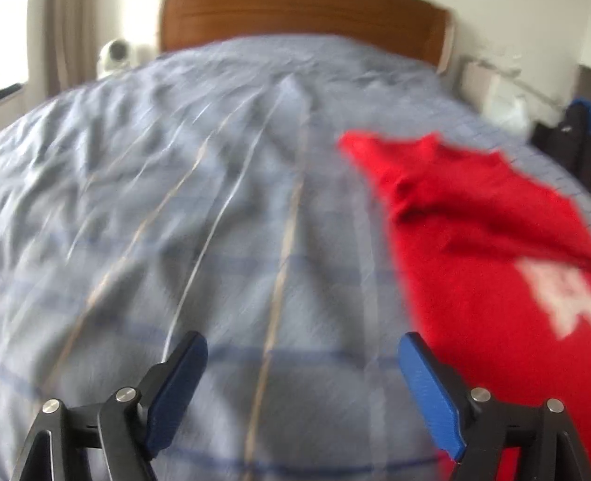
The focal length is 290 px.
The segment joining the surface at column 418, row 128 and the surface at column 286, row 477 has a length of 0.510 m.
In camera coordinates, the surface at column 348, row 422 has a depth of 0.095 m.
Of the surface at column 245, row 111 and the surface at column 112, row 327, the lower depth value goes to the surface at column 112, row 327.
